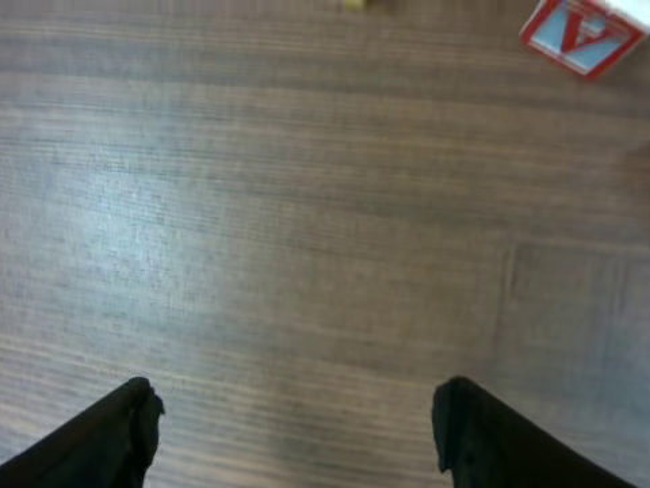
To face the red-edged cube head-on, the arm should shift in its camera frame up.
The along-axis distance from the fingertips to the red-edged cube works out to 7.9 cm.
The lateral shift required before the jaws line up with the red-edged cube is 8.8 cm to the right.
